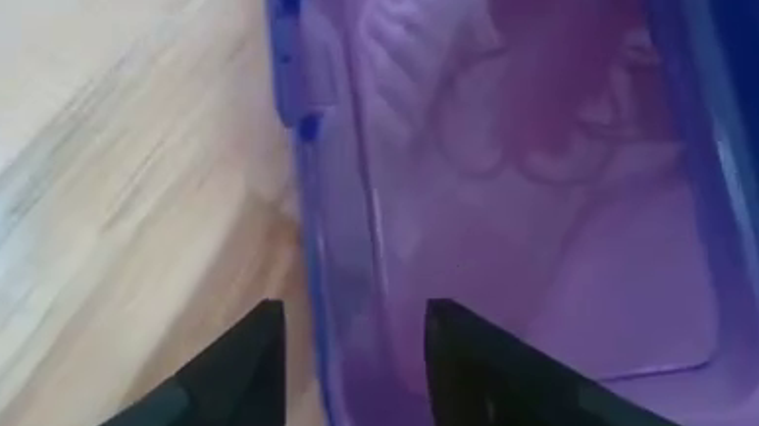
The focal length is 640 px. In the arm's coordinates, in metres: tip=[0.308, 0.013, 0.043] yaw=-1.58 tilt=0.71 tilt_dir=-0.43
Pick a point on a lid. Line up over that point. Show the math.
Lid: at (563, 173)
Going straight down, the gripper lands at: (281, 352)
Offset right in the picture ~ 0.083 m
Offset up in the picture ~ 0.053 m
Picture right, in the arm's axes = (cos(yaw), sin(yaw)) = (cos(-1.58), sin(-1.58)) = (-0.009, -1.000)
Picture up, in the arm's axes = (-sin(yaw), cos(yaw)) = (1.000, -0.009)
Move = offset right * picture right + offset up * picture up = 0.083 * (-0.009, -1.000) + 0.053 * (1.000, -0.009) = (0.052, -0.083) m
Target = tip + move = (0.308, 0.013) + (0.052, -0.083) = (0.360, -0.070) m
Distance to move = sqrt(0.052**2 + (-0.083)**2) = 0.098 m
Already lined up (within 0.02 m)? 0.098 >= 0.02, so no
